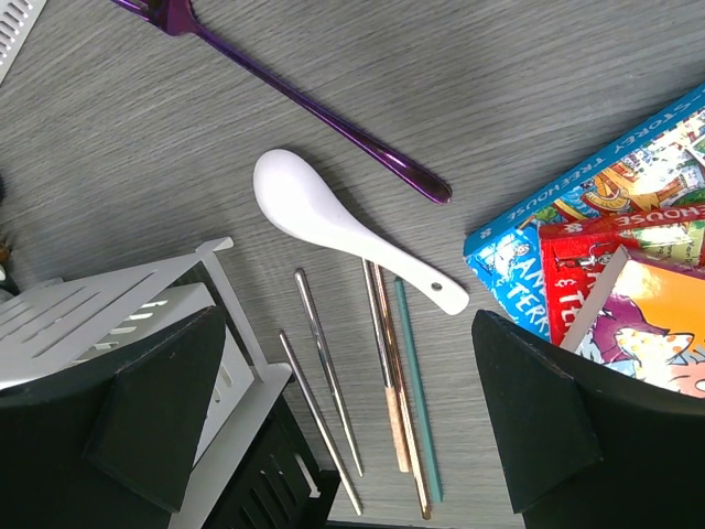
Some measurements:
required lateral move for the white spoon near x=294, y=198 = left
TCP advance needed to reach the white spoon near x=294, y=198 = 9 centimeters
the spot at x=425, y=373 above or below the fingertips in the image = below
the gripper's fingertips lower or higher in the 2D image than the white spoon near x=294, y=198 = lower
